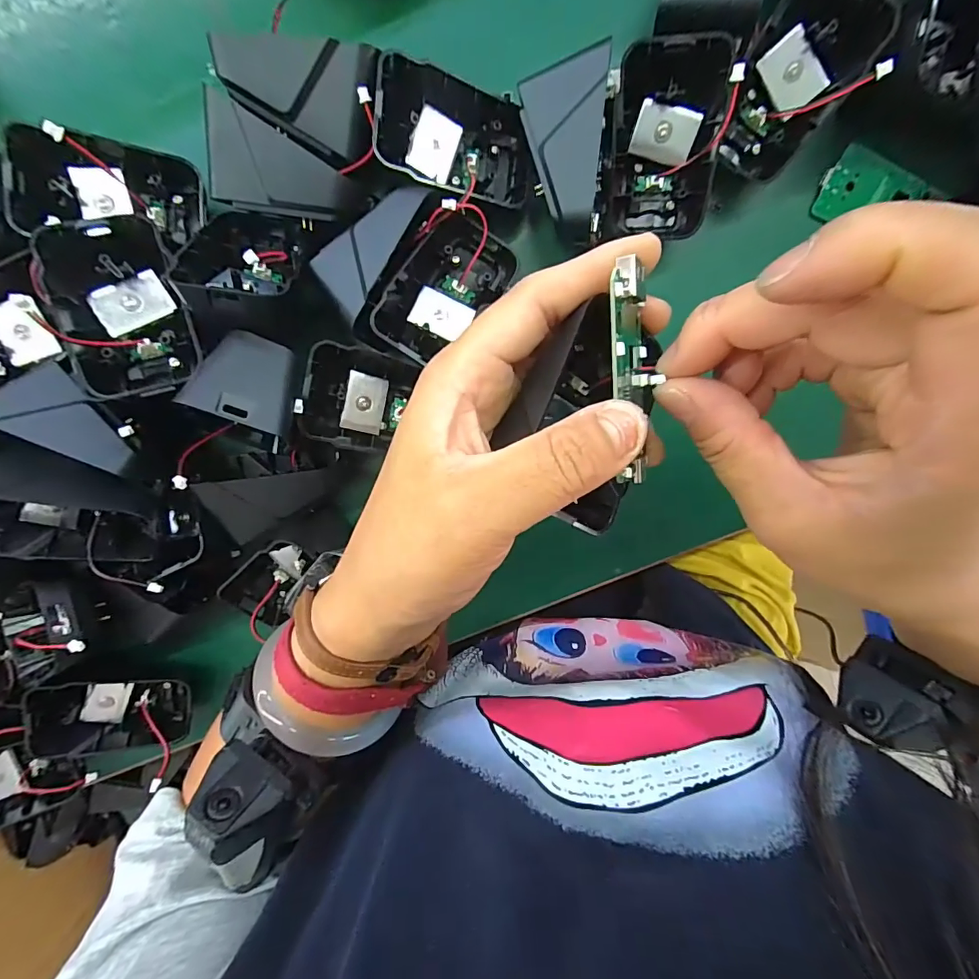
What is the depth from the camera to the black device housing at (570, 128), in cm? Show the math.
Edges: (600, 41), (578, 243)
Physical span parallel to the image plane ≈ 8.7 cm
Apparent span = √((600 - 578)² + (243 - 41)²) = 203 px
Focal length ≈ 460 px
Depth = focal length · physical span / apparent span = 460 · 8.7 / 203 = 19.7 cm
